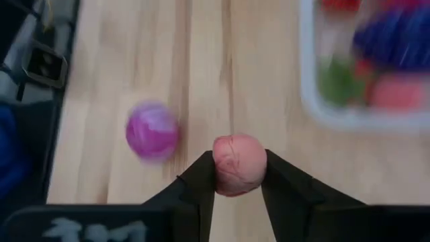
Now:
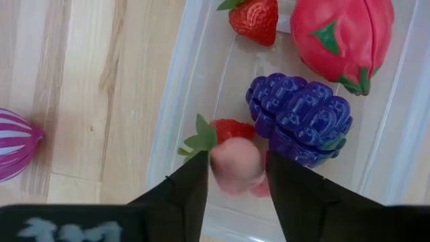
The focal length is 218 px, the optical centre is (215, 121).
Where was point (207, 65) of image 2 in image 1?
[306, 39]
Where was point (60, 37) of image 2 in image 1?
[184, 56]
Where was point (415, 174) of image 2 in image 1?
out of view
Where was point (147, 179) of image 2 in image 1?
[276, 141]
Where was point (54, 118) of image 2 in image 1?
[186, 113]
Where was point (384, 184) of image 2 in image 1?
out of view
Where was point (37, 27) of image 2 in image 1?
[168, 55]
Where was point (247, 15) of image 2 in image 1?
out of view
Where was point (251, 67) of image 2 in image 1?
[344, 29]
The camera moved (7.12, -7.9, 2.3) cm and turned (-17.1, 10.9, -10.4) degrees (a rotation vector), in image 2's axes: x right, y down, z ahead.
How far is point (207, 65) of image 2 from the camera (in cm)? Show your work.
Match in image 1: (306, 39)
Lens distortion: small
Without the rotation = (306, 39) rotated by (17.1, -10.9, 10.4) degrees = (291, -20)
Disparity in y = -20 - 65 = -85 px
Pixels from centre = -20 - 121 = -141 px
Depth = (focal length * move down - pixels from centre * move ahead) / disparity = (218 * (-7.9) - (-141) * 2.3) / (-85) = (-1722.2 - (-324.3)) / (-85) = -1397.9 / (-85) = 16.4 cm
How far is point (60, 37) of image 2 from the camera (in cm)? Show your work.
Match in image 1: (184, 56)
Lens distortion: small
Without the rotation = (184, 56) rotated by (17.1, -10.9, 10.4) degrees = (153, -40)
Disparity in x = 153 - 60 = 93 px
Pixels from centre = 153 - 215 = -62 px
Depth = (focal length * move right - pixels from centre * move ahead) / disparity = (218 * 7.12 - (-62) * 2.3) / 93 = (1552.16 - (-142.6)) / 93 = 1694.76 / 93 = 18.2 cm
